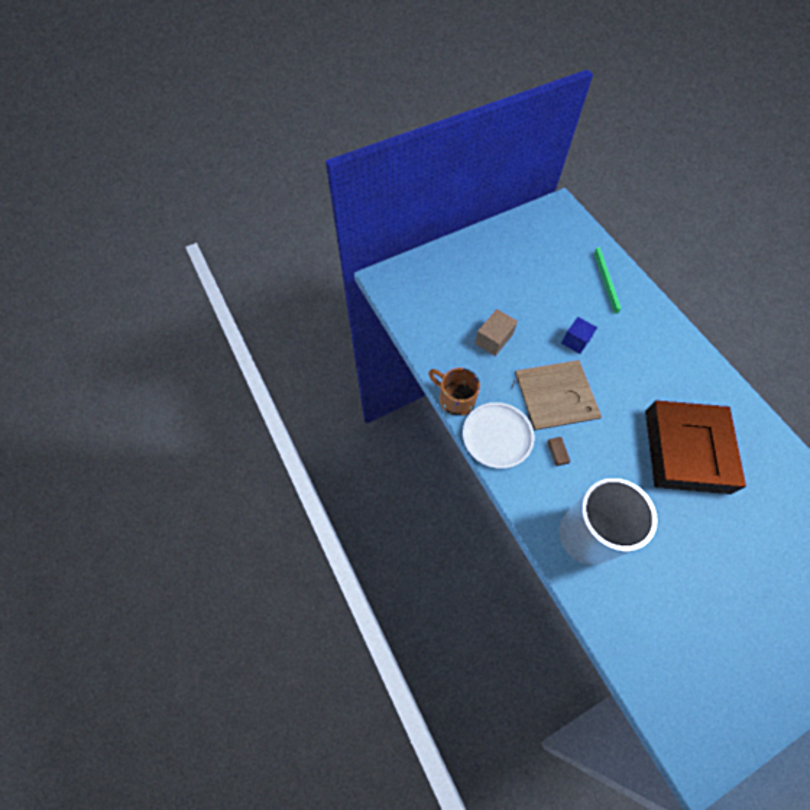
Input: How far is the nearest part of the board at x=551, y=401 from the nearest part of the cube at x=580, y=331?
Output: 0.018 m
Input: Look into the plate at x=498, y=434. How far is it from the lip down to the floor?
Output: 0.009 m
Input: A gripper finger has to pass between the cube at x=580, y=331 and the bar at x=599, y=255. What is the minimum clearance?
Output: 0.092 m
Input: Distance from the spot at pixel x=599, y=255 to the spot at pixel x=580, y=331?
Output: 0.245 m
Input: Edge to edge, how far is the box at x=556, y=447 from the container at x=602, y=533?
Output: 0.081 m
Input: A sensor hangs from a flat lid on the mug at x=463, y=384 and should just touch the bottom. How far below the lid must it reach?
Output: 0.056 m
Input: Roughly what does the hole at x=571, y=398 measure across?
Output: 0.033 m
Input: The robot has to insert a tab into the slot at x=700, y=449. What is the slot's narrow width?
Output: 0.054 m
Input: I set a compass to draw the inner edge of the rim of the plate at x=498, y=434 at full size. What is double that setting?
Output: 0.126 m
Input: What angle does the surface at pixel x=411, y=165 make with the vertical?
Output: 0 degrees
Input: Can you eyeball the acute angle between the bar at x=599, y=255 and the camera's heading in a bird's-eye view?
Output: 7 degrees
